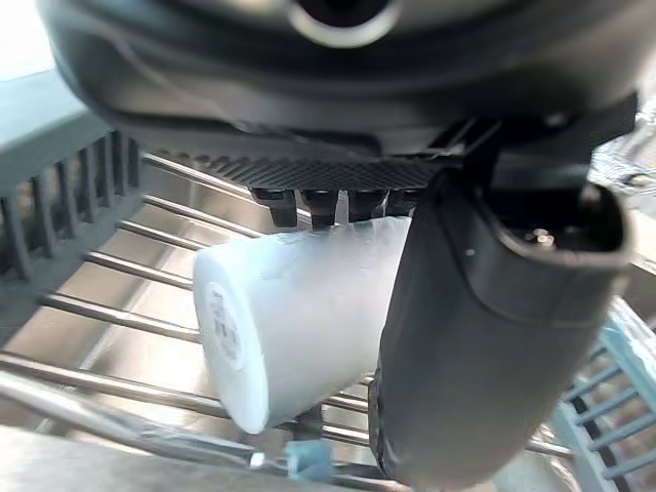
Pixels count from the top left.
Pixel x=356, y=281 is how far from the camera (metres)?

0.098 metres

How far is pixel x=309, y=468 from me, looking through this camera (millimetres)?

99 millimetres

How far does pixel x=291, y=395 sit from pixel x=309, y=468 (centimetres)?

3.1 centimetres

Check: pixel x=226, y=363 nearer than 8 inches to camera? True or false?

true

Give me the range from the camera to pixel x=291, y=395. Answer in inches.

3.5 inches

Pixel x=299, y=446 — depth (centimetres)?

10.7 centimetres

